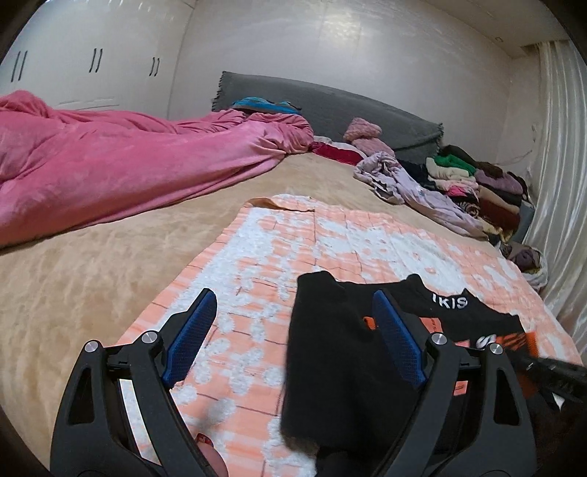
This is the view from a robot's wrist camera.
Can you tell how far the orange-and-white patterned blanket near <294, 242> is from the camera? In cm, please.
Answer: 38.0 cm.
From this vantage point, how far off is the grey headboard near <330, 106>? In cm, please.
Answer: 174.5 cm.
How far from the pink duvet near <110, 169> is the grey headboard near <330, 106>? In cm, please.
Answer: 186.9 cm.
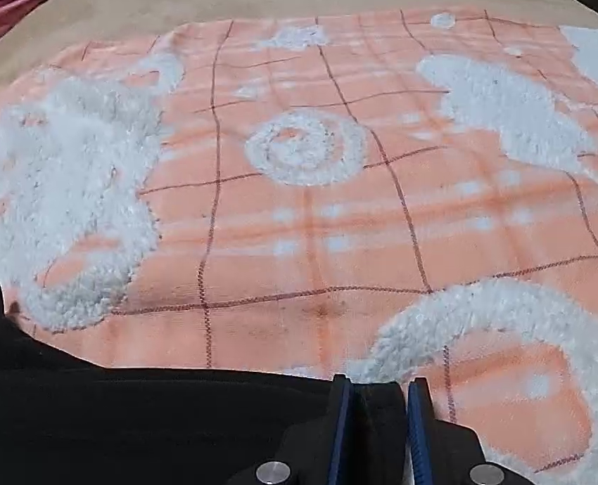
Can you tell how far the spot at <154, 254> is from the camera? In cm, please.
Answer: 17.1 cm.
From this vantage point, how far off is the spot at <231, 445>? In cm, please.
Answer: 10.9 cm.
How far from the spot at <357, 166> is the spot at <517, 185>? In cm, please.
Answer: 7.5 cm.
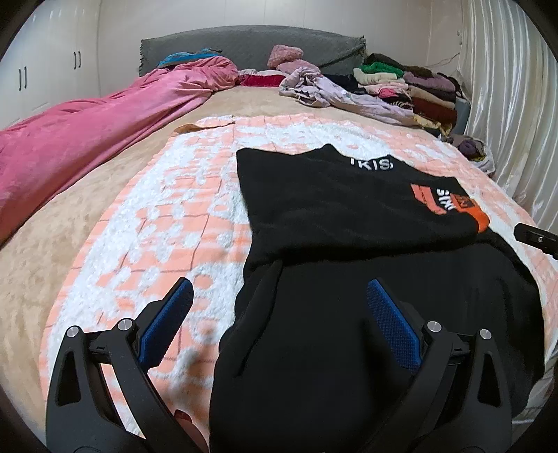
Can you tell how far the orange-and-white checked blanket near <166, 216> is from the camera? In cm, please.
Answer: 21.9 cm.
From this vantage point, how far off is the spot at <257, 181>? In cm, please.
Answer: 23.3 cm.
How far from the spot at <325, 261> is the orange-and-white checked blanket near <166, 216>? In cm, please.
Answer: 17.5 cm.
